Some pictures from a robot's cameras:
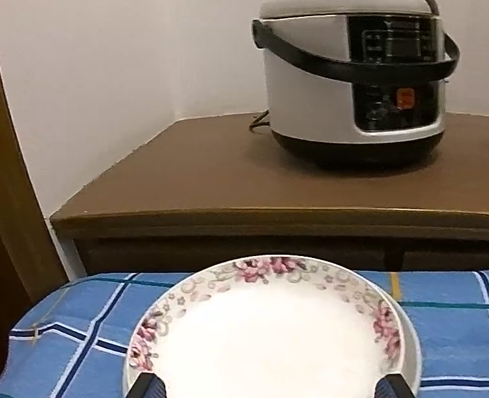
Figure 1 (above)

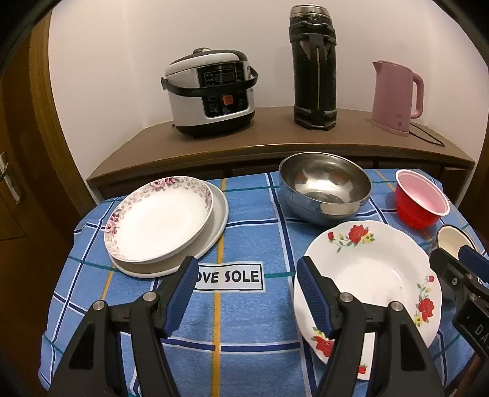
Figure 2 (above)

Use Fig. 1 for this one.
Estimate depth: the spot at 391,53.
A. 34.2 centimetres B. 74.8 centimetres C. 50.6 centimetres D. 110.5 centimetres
A
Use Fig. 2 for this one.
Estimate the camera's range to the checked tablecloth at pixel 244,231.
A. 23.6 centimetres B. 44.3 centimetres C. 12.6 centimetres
A
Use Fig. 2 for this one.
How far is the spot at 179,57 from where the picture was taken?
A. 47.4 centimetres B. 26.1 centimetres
A
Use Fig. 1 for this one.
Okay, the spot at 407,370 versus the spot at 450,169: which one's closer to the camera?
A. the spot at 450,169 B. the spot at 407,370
B
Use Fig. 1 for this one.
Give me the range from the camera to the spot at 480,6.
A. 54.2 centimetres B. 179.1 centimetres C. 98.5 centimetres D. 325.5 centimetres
A
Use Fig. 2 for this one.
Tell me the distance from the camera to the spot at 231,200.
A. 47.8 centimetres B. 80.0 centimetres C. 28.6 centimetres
C
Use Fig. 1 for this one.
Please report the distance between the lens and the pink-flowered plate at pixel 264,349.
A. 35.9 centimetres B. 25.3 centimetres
B
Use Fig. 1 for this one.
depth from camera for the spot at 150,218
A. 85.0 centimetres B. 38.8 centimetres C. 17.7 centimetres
B
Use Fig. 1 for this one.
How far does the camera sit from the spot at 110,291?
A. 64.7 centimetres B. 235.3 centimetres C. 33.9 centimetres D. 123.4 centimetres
C
